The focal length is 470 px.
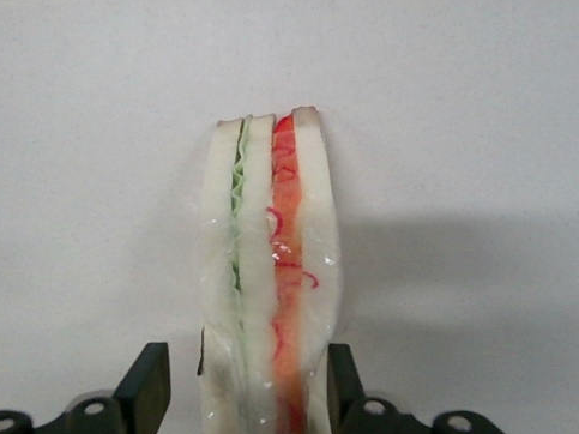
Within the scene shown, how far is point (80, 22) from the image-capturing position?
0.683 feet

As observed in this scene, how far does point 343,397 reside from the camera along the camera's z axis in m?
0.123

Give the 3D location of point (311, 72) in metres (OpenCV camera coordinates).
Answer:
(0.010, -0.065, 0.209)

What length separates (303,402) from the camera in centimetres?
14.5

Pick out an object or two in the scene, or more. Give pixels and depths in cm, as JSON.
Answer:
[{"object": "cream tray", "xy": [498, 101], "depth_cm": 20.9}, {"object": "sandwich", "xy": [270, 281], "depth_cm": 16.0}]

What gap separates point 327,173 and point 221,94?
6.7 cm

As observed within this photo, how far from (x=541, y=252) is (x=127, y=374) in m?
0.188

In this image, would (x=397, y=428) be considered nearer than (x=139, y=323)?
Yes

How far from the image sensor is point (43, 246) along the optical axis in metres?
0.224

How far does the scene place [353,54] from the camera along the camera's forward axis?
20.8cm

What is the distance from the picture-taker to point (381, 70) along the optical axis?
0.208 meters

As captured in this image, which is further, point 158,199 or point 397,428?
point 158,199

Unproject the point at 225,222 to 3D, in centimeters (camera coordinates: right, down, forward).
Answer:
(-2.4, 0.2, 17.2)

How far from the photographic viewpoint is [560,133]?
211 millimetres

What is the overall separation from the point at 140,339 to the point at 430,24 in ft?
0.662

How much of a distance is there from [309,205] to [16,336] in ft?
0.557

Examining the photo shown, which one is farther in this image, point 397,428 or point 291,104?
point 291,104

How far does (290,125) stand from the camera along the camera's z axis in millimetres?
204
